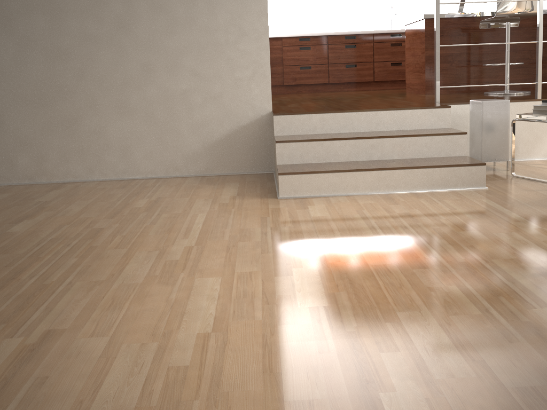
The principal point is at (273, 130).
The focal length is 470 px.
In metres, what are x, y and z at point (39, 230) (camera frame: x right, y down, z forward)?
(-1.15, 0.49, 2.29)

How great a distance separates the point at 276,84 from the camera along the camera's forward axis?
634 cm

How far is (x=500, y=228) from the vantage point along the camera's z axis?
204 cm

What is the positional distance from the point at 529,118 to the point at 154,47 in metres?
2.50

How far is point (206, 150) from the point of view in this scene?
340 cm

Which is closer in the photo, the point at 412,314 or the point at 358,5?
the point at 412,314

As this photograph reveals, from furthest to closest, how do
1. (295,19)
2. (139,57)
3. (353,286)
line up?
(295,19) → (139,57) → (353,286)

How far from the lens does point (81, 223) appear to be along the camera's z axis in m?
2.37

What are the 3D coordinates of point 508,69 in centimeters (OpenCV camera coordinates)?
(214, -55, 427)

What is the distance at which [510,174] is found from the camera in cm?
305

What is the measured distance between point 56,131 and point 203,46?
122 centimetres

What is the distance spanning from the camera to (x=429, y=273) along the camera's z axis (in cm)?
162

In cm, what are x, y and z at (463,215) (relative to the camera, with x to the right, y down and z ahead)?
(91, 41, 224)

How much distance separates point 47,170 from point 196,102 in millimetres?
1186

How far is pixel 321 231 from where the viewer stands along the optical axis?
6.89ft

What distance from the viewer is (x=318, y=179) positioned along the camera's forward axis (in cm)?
268

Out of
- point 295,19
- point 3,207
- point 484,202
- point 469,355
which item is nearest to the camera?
point 469,355

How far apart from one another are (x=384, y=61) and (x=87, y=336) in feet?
18.5

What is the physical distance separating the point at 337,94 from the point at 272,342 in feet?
15.1

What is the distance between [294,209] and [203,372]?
4.50 ft

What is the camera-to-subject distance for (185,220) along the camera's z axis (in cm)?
235

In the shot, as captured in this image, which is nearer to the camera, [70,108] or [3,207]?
[3,207]

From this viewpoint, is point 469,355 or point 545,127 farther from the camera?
point 545,127
